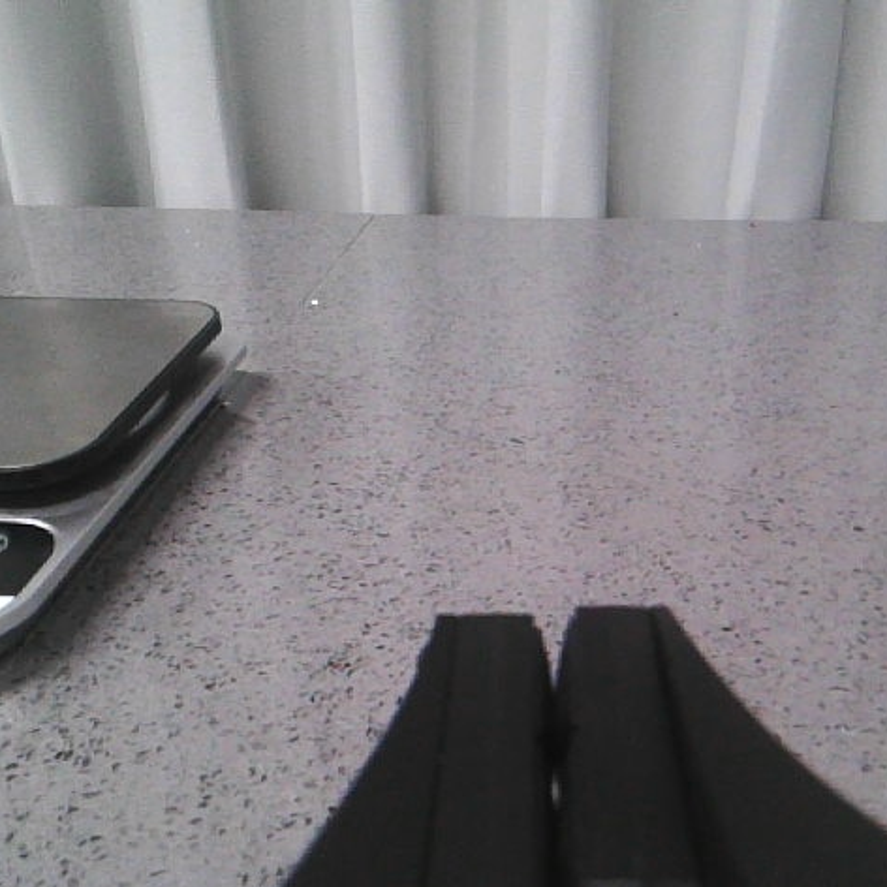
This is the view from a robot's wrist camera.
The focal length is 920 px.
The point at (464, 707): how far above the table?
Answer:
0.102 metres.
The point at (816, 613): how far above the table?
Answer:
0.000 metres.
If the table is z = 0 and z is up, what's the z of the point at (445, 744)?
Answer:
0.103 metres.
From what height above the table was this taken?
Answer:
0.166 metres.
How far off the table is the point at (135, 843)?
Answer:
0.000 metres.
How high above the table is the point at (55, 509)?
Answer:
0.024 metres.
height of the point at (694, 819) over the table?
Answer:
0.104 metres.
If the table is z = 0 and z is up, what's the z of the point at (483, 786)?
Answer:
0.105 metres.
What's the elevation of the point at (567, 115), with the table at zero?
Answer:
0.070 metres.
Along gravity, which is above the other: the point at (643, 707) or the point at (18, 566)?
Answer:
The point at (643, 707).
